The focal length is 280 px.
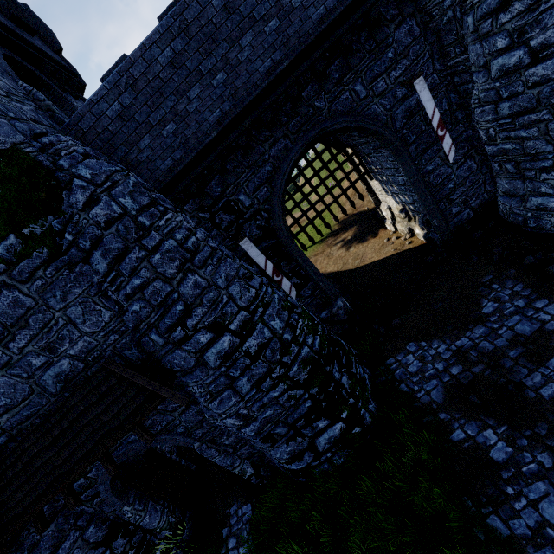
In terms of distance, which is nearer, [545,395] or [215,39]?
[545,395]

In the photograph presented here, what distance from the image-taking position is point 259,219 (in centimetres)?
939

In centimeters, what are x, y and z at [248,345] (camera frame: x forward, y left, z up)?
(645, 66, -160)

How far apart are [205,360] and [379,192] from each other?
11357 millimetres

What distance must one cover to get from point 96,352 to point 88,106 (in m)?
6.12

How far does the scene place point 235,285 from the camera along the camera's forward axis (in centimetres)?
652

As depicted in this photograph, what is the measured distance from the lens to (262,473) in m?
8.90

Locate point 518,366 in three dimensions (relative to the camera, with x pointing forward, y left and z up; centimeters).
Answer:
(669, -584, -216)

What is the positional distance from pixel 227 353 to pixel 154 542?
7.59 m

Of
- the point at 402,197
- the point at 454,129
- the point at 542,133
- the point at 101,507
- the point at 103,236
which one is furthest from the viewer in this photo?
the point at 402,197

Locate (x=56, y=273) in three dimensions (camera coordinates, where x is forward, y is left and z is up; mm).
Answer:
(5656, 4498, 62)

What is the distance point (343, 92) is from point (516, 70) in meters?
4.21

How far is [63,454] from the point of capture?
6.43m

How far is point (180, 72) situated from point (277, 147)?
125 inches

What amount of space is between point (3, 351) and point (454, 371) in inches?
430

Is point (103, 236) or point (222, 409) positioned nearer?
point (103, 236)

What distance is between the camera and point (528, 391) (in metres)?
6.25

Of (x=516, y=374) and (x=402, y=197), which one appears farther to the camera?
(x=402, y=197)

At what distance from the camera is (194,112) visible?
750 cm

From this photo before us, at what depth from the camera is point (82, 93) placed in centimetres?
1255

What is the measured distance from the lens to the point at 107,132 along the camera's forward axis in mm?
7270

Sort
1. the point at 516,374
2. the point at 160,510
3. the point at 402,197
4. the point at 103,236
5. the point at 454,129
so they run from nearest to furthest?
the point at 103,236, the point at 516,374, the point at 160,510, the point at 454,129, the point at 402,197

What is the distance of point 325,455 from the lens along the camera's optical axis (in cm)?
781
